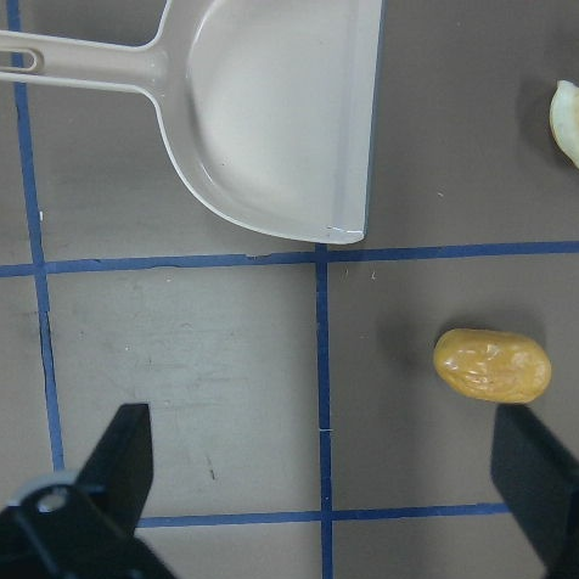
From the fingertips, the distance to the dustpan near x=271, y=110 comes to 34.7cm.
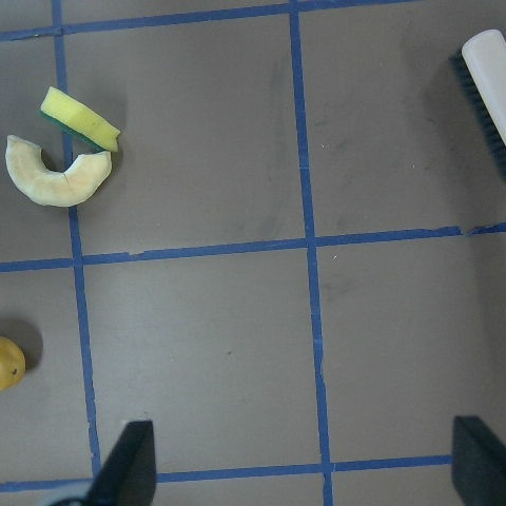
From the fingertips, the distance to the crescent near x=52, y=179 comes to 40.7cm.
